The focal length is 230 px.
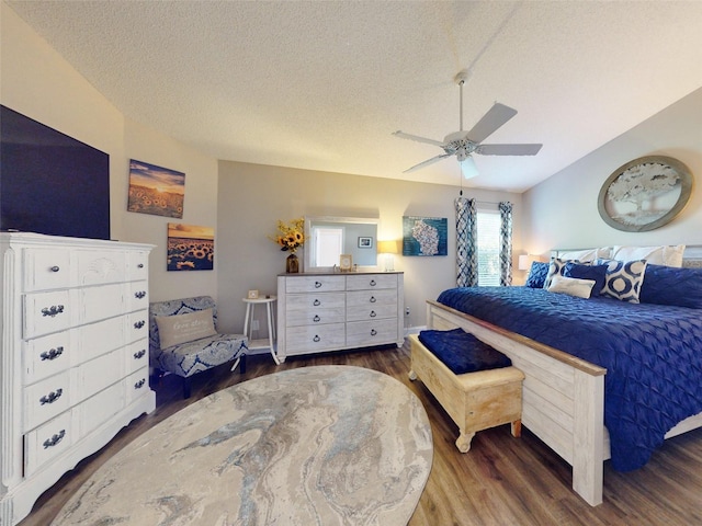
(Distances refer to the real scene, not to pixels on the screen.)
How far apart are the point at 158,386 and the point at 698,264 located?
5.46m

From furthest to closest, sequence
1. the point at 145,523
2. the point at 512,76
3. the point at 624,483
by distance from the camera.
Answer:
the point at 512,76, the point at 624,483, the point at 145,523

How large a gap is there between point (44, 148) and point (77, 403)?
5.36 feet

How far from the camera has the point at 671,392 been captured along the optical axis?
127 centimetres

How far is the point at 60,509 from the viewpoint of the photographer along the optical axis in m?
1.15

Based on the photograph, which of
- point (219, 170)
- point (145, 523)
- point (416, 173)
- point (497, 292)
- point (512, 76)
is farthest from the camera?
point (416, 173)

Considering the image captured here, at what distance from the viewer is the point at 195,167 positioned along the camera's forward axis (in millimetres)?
2826

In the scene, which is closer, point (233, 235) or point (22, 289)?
point (22, 289)

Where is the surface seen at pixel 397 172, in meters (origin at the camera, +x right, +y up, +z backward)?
(0.72, 1.40, -3.53)

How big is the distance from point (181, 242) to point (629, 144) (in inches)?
226

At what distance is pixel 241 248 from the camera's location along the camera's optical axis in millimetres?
3143

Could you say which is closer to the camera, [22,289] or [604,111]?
[22,289]

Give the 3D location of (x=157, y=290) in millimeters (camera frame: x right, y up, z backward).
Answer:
(-2109, -305, -2490)

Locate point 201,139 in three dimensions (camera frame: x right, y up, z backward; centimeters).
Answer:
(-171, 141, -261)

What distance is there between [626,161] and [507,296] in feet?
8.93

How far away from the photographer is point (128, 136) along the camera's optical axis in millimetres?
2264

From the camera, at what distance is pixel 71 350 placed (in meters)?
1.32

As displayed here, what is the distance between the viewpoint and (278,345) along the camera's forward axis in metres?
2.80

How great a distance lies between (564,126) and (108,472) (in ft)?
16.6

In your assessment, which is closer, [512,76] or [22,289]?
[22,289]

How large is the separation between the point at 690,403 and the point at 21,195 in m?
4.14

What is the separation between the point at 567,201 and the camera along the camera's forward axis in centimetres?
364

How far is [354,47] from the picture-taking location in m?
1.72
